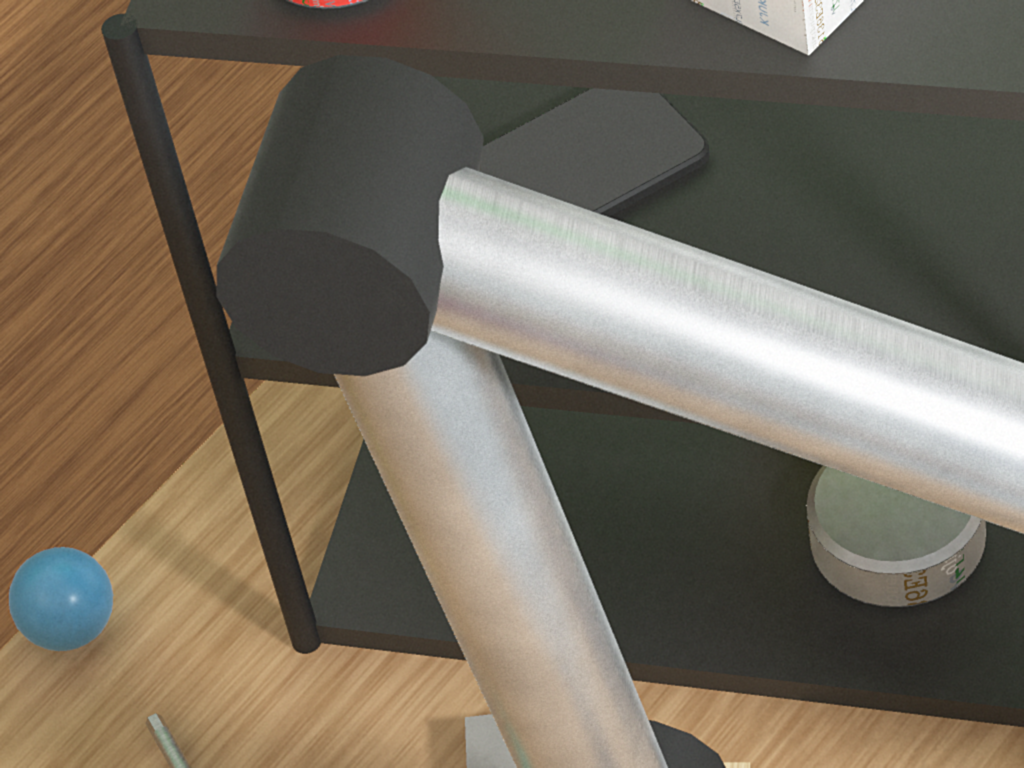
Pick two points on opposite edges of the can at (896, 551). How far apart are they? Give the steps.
True span ≈ 8.1 cm
Edge pixels: (808, 521), (968, 576)
Span in pixels = sqrt((968 - 808)^2 + (576 - 521)^2) = 169 px
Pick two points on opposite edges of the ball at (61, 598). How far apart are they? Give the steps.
True span ≈ 5.1 cm
Edge pixels: (61, 547), (61, 650)
Span in pixels = 650 - 547 = 103 px
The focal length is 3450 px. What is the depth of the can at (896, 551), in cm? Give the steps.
Depth = focal length * true span / span in pixels = 3450 * 8.1 / 169 = 165.4 cm
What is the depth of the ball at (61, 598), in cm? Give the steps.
Depth = focal length * true span / span in pixels = 3450 * 5.1 / 103 = 170.8 cm
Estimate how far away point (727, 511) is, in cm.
171.1
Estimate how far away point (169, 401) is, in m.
2.25
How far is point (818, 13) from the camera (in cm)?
132.1
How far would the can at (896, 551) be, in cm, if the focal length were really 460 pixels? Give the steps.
Depth = focal length * true span / span in pixels = 460 * 8.1 / 169 = 22.0 cm
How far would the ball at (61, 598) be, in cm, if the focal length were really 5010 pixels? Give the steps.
Depth = focal length * true span / span in pixels = 5010 * 5.1 / 103 = 248.1 cm
